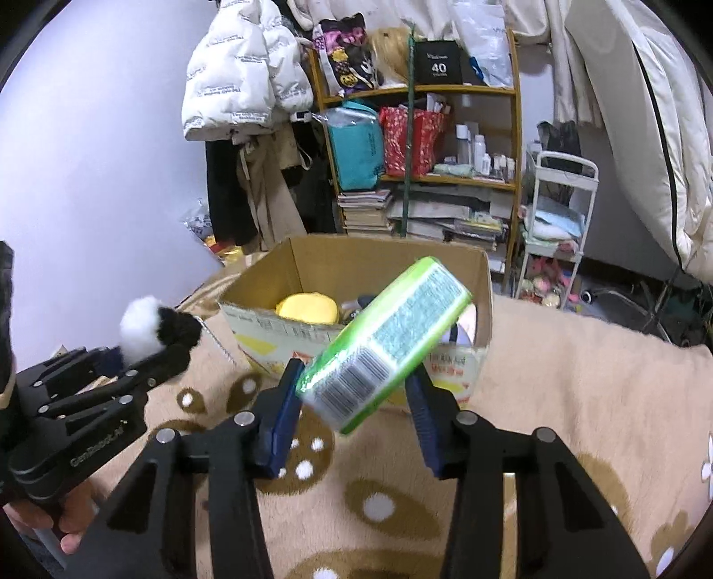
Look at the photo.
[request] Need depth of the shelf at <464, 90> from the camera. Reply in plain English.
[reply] Looking through the camera, the shelf at <464, 90> is about 62.1 centimetres away.
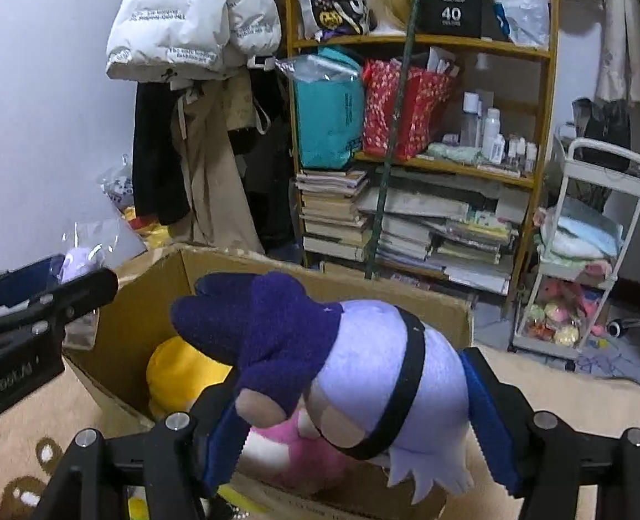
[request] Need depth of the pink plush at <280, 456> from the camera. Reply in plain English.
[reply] Looking through the camera, the pink plush at <280, 456> is about 17.7 centimetres away.
